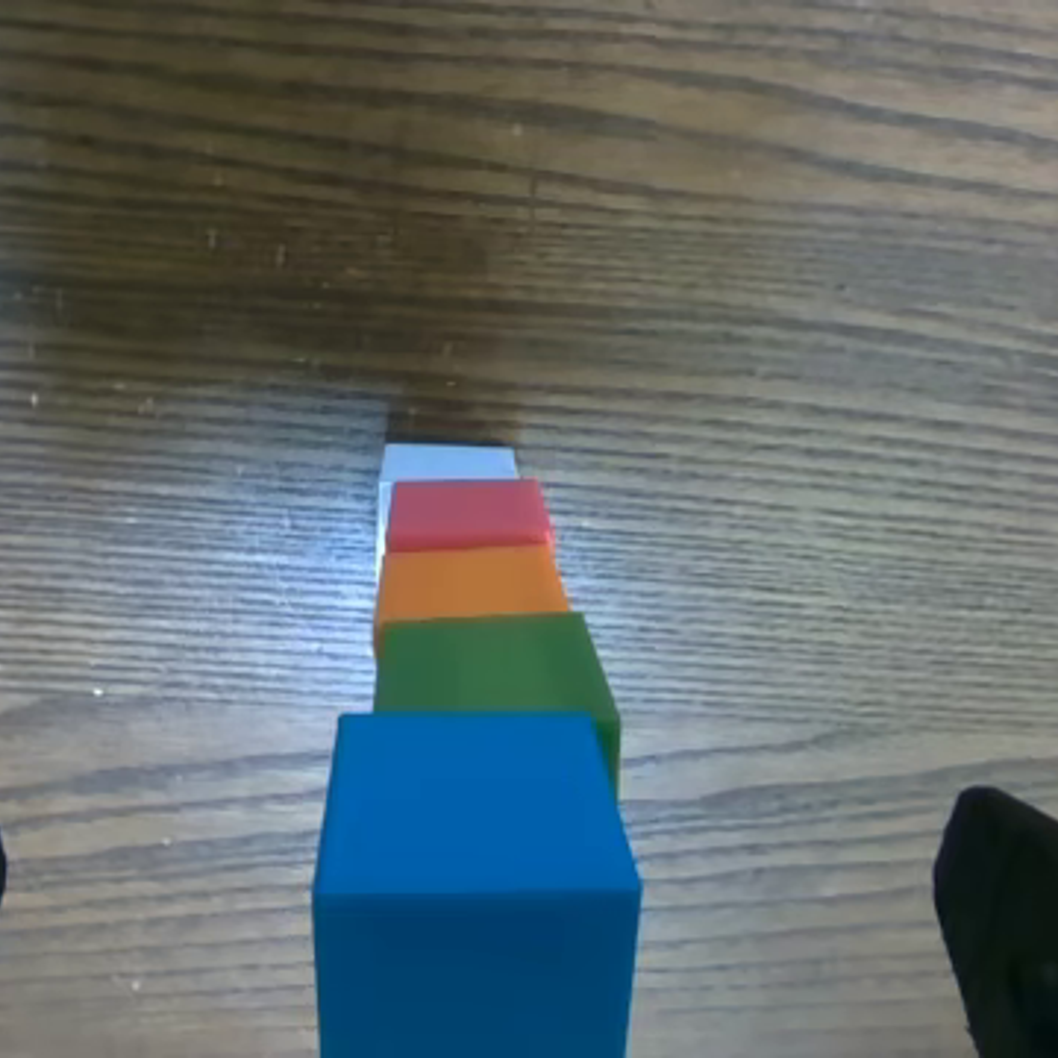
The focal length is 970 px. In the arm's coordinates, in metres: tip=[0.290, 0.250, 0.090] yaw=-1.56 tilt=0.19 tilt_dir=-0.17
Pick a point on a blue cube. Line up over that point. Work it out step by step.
Blue cube: at (477, 891)
Spot straight below the gripper: (465, 834)
Error right in the picture ≈ 0.001 m
Error up in the picture ≈ 0.003 m
Picture right, in the arm's axes = (cos(yaw), sin(yaw)) = (cos(-1.56), sin(-1.56)) = (0.011, -1.000)
Picture up, in the arm's axes = (-sin(yaw), cos(yaw)) = (1.000, 0.011)
Move = error right × picture right + error up × picture up = 0.001 × (0.011, -1.000) + 0.003 × (1.000, 0.011) = (0.003, -0.001) m
Target = tip + move = (0.290, 0.250) + (0.003, -0.001) = (0.293, 0.249) m
Distance to move = √(0.003² + (-0.001)²) = 0.003 m
Lined up already (within 0.02 m)? 0.003 < 0.02, so yes
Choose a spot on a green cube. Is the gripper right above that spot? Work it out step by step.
Green cube: at (483, 662)
Spot straight below the gripper: (465, 834)
Error right in the picture ≈ 0.003 m
Error up in the picture ≈ 0.009 m
Picture right, in the arm's axes = (cos(yaw), sin(yaw)) = (cos(-1.56), sin(-1.56)) = (0.011, -1.000)
Picture up, in the arm's axes = (-sin(yaw), cos(yaw)) = (1.000, 0.011)
Move = error right × picture right + error up × picture up = 0.003 × (0.011, -1.000) + 0.009 × (1.000, 0.011) = (0.009, -0.003) m
Target = tip + move = (0.290, 0.250) + (0.009, -0.003) = (0.299, 0.247) m
Distance to move = √(0.009² + (-0.003)²) = 0.009 m
Lined up (within 0.02 m)? 0.009 < 0.02, so yes
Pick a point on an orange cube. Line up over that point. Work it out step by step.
Orange cube: at (489, 583)
Spot straight below the gripper: (465, 834)
Error right in the picture ≈ 0.004 m
Error up in the picture ≈ 0.013 m
Picture right, in the arm's axes = (cos(yaw), sin(yaw)) = (cos(-1.56), sin(-1.56)) = (0.011, -1.000)
Picture up, in the arm's axes = (-sin(yaw), cos(yaw)) = (1.000, 0.011)
Move = error right × picture right + error up × picture up = 0.004 × (0.011, -1.000) + 0.013 × (1.000, 0.011) = (0.013, -0.004) m
Target = tip + move = (0.290, 0.250) + (0.013, -0.004) = (0.303, 0.246) m
Distance to move = √(0.013² + (-0.004)²) = 0.014 m
Lined up already (within 0.02 m)? 0.014 < 0.02, so yes
